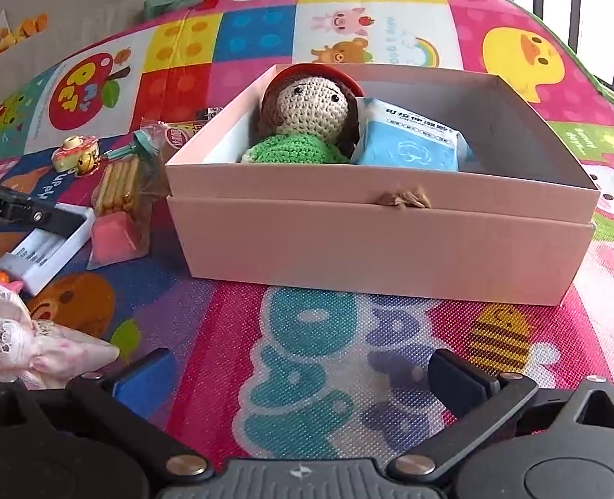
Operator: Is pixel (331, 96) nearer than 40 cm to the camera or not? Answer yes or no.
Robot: Yes
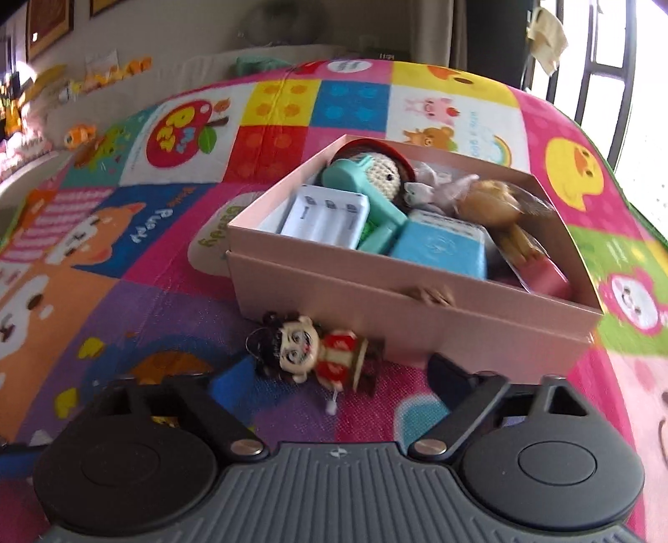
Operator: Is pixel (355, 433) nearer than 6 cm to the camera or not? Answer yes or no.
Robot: No
